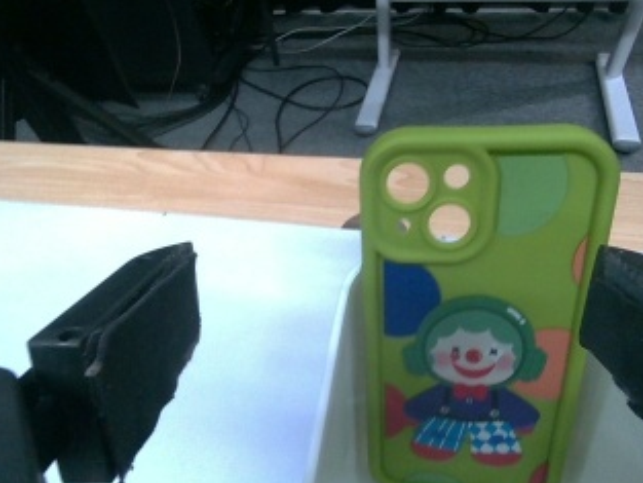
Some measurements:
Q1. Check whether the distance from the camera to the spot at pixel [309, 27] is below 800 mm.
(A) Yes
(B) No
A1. B

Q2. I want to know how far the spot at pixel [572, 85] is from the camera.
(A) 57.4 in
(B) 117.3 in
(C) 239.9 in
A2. A

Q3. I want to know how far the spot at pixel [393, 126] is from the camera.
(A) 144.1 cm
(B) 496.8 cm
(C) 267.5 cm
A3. A

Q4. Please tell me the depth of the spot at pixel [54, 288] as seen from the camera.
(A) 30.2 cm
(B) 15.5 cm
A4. A

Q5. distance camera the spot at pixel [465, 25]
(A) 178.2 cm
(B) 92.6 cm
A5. A

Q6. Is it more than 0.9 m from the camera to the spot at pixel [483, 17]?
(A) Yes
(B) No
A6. A

